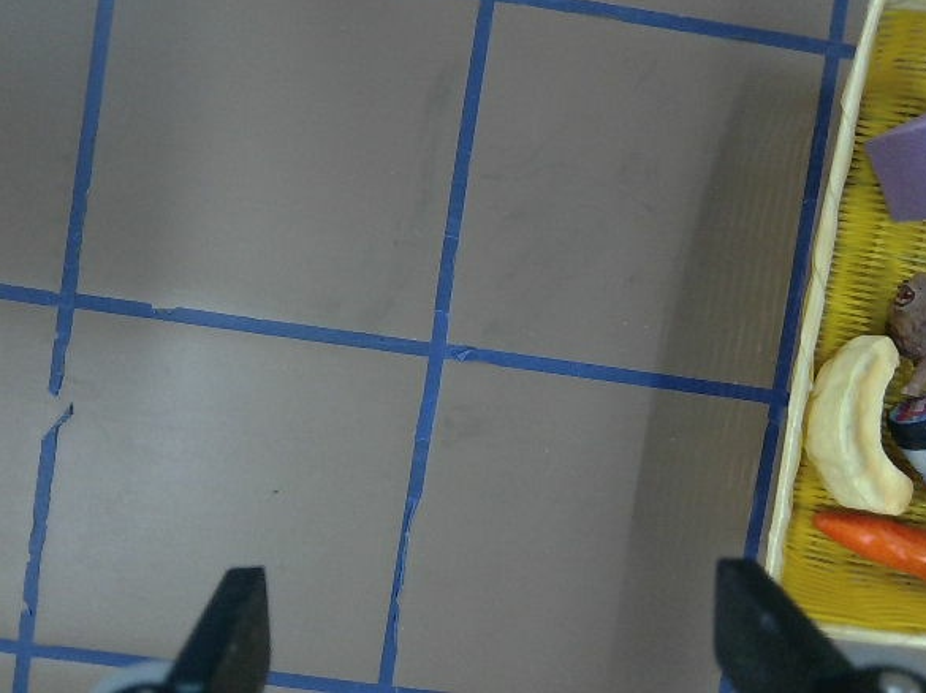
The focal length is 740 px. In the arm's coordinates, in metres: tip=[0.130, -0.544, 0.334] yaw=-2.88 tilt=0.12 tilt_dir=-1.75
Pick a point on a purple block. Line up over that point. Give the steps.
Purple block: pixel (901, 154)
Where the gripper would land: (429, 407)
Gap right in the picture ≈ 0.294 m
Gap up in the picture ≈ 0.154 m
Picture right, in the arm's axes = (cos(yaw), sin(yaw)) = (cos(-2.88), sin(-2.88)) = (-0.966, -0.259)
Picture up, in the arm's axes = (-sin(yaw), cos(yaw)) = (0.259, -0.966)
Move = gap right × picture right + gap up × picture up = 0.294 × (-0.966, -0.259) + 0.154 × (0.259, -0.966) = (-0.244, -0.225) m
Target = tip + move = (0.130, -0.544) + (-0.244, -0.225) = (-0.114, -0.769) m
Distance to move = √((-0.244)² + (-0.225)²) = 0.332 m
Lined up before moving (within 0.02 m)? 0.332 ≥ 0.02, so no
